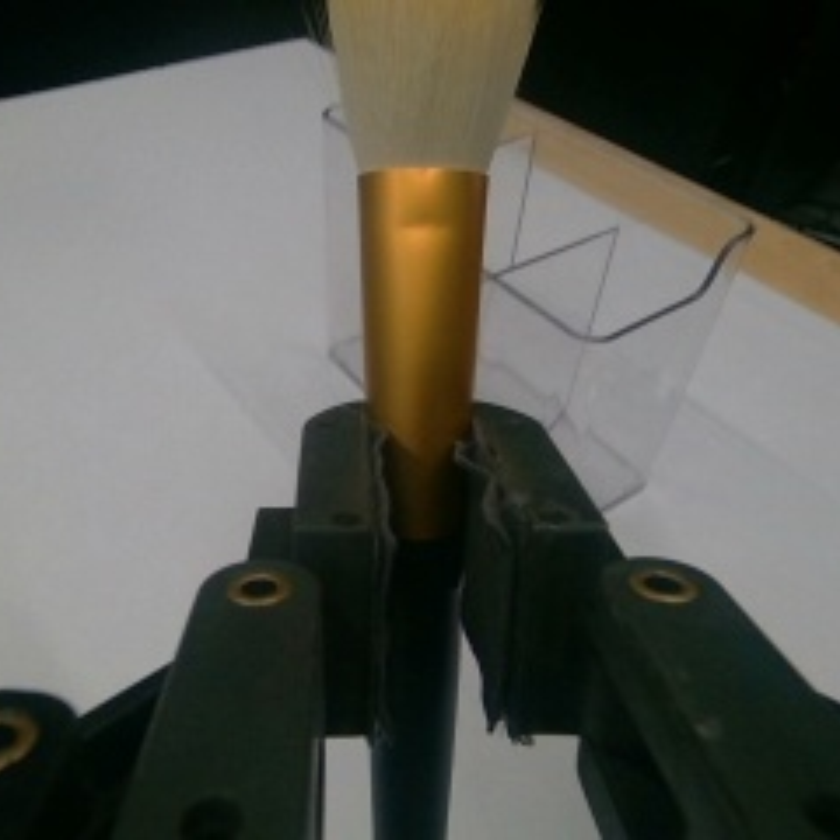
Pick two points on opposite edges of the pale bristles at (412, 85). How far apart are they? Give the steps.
Real size: about 1.9 cm
Endpoints: (341, 85), (516, 85)
Size in pixels = 516 - 341 = 175 px
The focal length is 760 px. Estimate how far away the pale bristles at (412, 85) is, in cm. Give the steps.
Distance = focal length * real size / size in pixels = 760 * 1.9 / 175 = 8.3 cm
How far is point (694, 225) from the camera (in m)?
0.214
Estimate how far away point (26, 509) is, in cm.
26.1
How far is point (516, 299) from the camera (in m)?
0.202
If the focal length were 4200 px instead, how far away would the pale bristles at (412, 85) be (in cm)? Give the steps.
Distance = focal length * real size / size in pixels = 4200 * 1.9 / 175 = 45.6 cm
